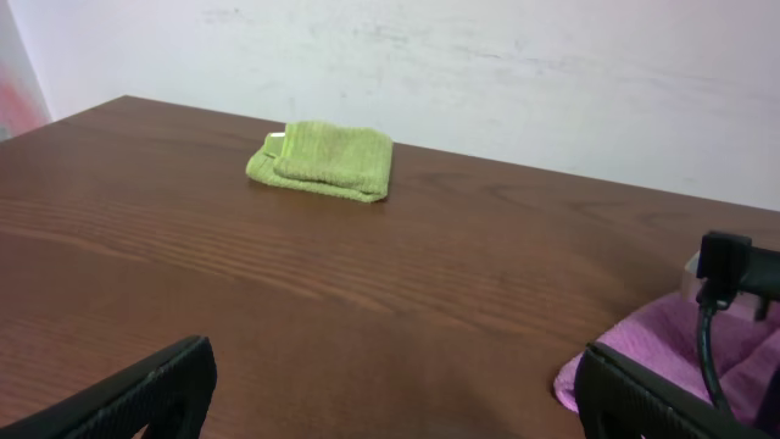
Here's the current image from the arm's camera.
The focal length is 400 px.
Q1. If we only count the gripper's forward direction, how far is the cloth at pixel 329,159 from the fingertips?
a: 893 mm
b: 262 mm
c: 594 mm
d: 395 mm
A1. d

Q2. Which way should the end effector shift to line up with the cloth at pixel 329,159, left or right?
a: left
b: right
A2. a

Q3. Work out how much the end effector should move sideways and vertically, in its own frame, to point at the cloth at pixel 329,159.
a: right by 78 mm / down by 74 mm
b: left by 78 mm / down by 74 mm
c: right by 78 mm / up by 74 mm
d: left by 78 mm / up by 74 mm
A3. b

